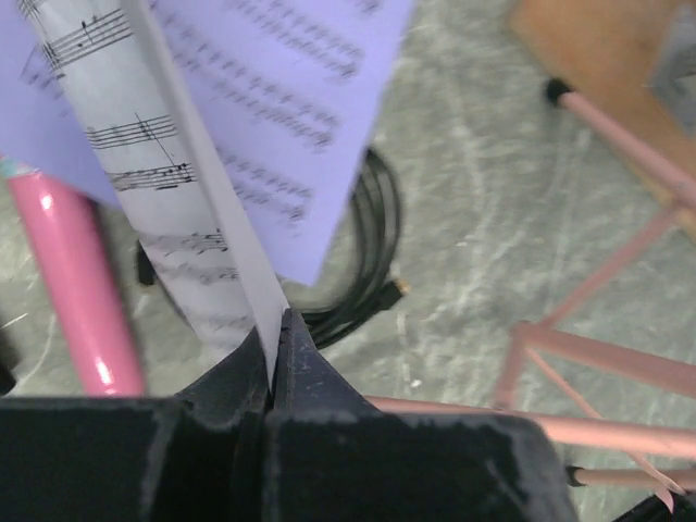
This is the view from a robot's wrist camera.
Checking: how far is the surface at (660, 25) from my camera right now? about 19.1in
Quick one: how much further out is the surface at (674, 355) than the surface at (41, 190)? about 15.1in
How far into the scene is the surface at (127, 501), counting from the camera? about 1.1in
